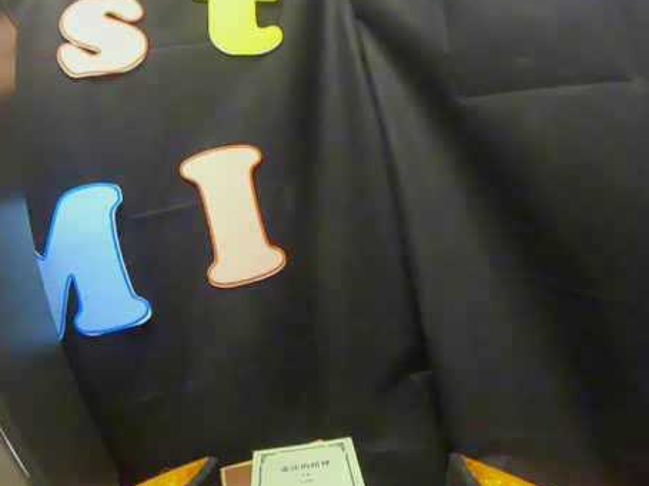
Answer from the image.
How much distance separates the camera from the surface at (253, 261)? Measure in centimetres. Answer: ~92.1 cm
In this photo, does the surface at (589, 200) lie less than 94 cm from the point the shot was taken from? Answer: yes
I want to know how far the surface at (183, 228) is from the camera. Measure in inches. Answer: ~33.8 in
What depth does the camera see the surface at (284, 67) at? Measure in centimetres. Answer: ~97.0 cm
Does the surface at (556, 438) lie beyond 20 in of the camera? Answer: yes
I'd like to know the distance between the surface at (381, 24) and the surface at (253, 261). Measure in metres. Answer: ~0.656 m
